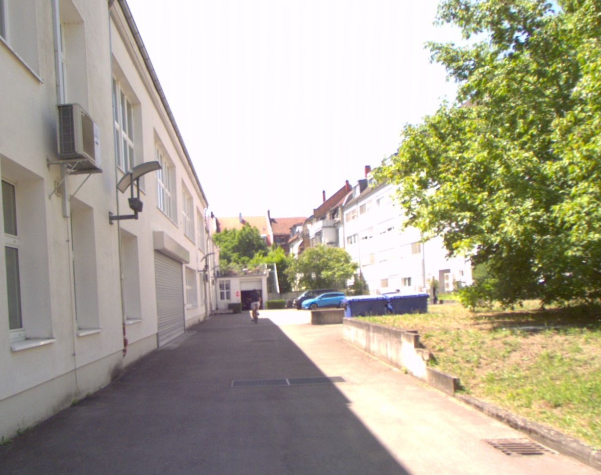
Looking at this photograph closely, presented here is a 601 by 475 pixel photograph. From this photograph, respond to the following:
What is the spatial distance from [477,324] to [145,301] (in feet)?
30.8

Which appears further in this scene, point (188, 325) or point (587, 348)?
point (188, 325)

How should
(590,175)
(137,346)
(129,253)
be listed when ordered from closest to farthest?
(590,175)
(137,346)
(129,253)

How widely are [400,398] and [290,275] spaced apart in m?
49.0

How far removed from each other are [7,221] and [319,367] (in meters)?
8.10

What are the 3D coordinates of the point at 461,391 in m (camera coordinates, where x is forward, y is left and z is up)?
(7.15, -2.39, -2.41)

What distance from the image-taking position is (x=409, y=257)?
45755 mm

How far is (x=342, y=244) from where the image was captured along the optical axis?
64168mm

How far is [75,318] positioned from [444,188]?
8.06 metres

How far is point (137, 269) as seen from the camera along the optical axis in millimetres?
11565

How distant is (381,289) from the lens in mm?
51909

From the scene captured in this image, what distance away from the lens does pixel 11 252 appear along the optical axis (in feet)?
18.3

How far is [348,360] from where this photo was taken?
40.2ft

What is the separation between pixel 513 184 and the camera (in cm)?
901

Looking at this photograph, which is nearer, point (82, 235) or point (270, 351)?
point (82, 235)

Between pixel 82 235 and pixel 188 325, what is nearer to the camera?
pixel 82 235

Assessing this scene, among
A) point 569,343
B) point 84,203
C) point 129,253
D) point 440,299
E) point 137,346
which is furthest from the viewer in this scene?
point 440,299

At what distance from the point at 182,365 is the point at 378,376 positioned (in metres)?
4.71

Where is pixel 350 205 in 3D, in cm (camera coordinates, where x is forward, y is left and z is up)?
(6208, -577, 390)

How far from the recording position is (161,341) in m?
13.8

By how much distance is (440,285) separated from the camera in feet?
131

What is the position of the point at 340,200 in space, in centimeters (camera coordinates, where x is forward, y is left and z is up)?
(7837, -564, 579)

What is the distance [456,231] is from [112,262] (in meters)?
6.91
